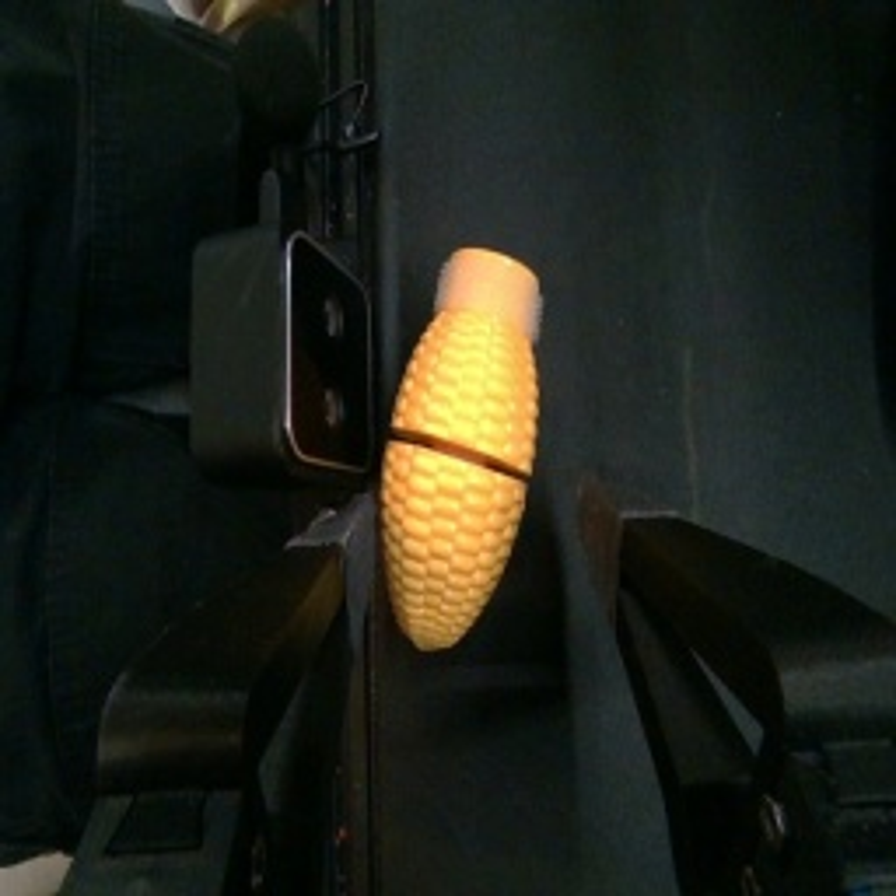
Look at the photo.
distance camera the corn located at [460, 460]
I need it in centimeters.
Roughly 13.4 centimeters from the viewpoint.
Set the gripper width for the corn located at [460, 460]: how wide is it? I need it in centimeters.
3.7 centimeters
